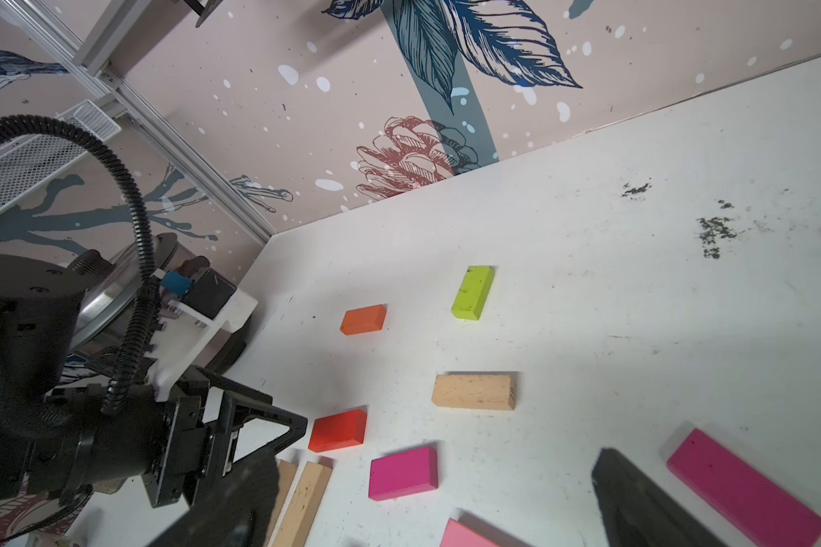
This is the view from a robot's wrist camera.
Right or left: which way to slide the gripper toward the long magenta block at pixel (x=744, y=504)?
right
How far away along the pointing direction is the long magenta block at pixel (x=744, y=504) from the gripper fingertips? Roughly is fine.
about 5 cm
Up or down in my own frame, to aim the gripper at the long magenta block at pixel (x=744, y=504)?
down
